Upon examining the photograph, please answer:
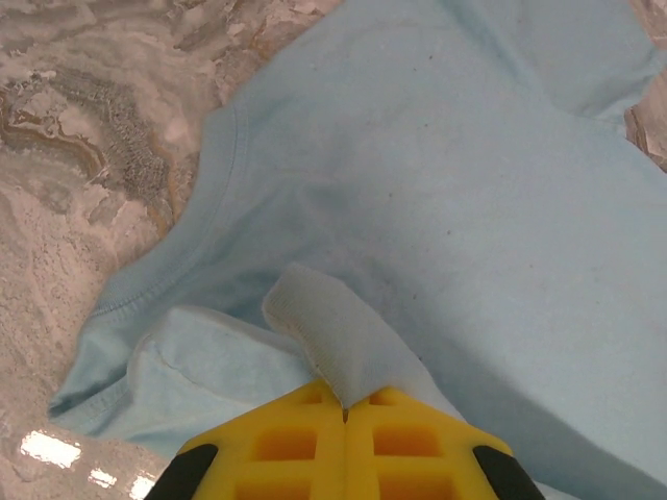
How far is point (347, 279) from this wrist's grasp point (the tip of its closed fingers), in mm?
176

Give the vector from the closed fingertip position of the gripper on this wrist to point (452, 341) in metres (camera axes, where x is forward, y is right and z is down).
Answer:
(0.193, 0.079, 0.028)

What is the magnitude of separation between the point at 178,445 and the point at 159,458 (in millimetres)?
16

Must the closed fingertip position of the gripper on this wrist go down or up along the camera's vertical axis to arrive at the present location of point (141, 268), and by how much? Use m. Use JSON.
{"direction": "up", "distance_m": 0.025}

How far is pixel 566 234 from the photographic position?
31.2 cm

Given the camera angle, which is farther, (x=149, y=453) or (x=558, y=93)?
(x=558, y=93)

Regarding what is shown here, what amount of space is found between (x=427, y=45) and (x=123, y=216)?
9.11 inches

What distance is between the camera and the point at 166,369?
0.194m

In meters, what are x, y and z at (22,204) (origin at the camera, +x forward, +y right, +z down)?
(0.223, -0.175, -0.025)

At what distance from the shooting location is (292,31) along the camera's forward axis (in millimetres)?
263

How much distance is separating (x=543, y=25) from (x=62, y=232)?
364mm

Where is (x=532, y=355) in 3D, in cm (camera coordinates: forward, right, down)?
(30.2, 14.4, 7.8)

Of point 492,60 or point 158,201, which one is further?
point 492,60

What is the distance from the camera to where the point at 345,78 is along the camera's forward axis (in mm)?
271

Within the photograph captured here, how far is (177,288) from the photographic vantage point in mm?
241

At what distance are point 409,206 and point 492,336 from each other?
11.2cm

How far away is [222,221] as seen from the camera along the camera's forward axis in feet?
0.818

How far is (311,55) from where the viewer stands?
266mm

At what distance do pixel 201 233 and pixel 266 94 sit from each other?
97 mm

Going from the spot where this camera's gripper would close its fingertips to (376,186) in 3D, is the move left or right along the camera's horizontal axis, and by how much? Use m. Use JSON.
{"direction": "right", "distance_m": 0.024}

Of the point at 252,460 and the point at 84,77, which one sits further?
the point at 84,77

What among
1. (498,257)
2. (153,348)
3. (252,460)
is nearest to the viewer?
(252,460)

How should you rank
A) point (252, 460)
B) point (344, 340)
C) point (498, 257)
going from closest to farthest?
1. point (252, 460)
2. point (344, 340)
3. point (498, 257)

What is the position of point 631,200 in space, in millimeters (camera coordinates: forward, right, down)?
(329, 238, -41)

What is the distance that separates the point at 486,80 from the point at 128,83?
0.790ft

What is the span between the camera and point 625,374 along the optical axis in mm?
323

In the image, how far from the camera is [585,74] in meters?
0.321
